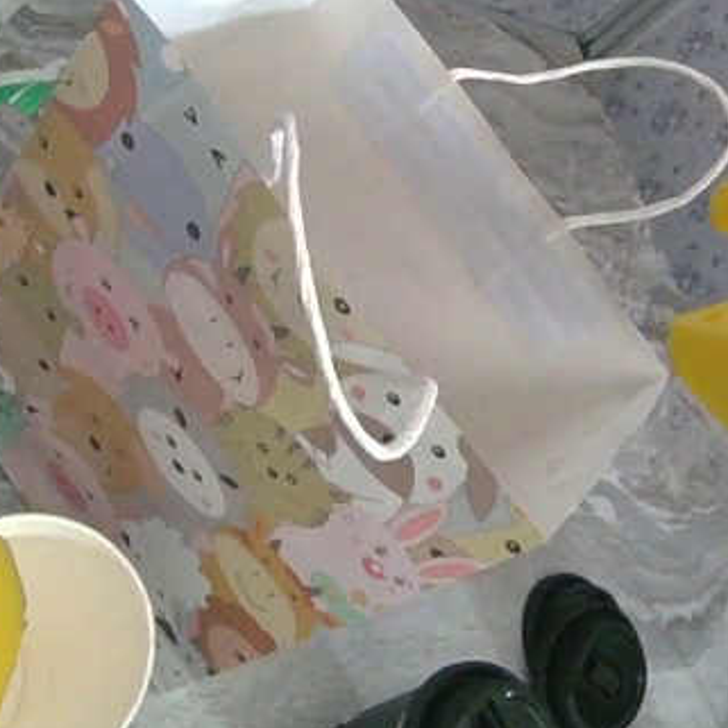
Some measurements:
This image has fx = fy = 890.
**Would a 70 millimetres advance of the TCP along its approach vector fall short of the cup near (78, 670)?**
Yes

**Distance, please: fingertips to the bag near (327, 295). In millimetres, please.**
~175 millimetres

**what sideways move puts the gripper in line with the cup near (78, 670) in millimetres?**
149 millimetres to the left

**In the wrist camera image, does the gripper need to move up or down to point straight at the cup near (78, 670)?**
Down

